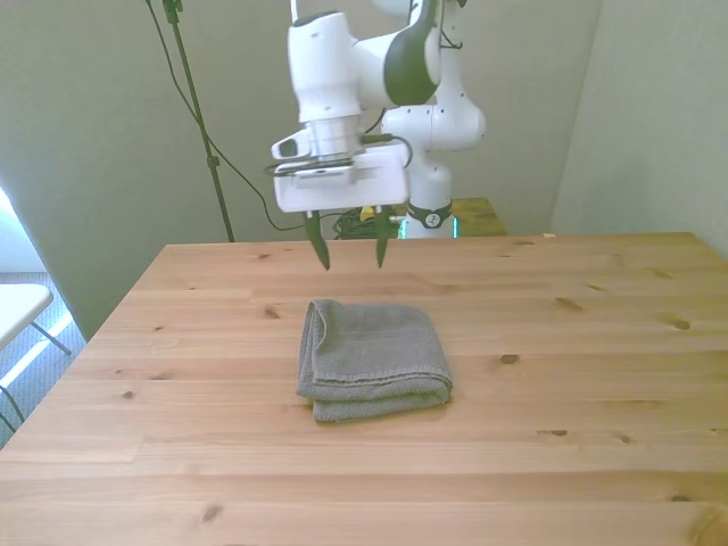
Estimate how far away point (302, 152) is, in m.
0.624
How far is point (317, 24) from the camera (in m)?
0.559
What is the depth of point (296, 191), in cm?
66.9
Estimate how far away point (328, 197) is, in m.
0.658
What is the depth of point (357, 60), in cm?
62.5
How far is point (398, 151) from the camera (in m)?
0.620
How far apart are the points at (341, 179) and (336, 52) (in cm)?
16.2
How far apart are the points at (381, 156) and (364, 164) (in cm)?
2.7
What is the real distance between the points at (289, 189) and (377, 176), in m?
0.136
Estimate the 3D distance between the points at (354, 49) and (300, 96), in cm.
11.3
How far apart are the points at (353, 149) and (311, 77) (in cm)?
10.4
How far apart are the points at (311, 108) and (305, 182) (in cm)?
10.8
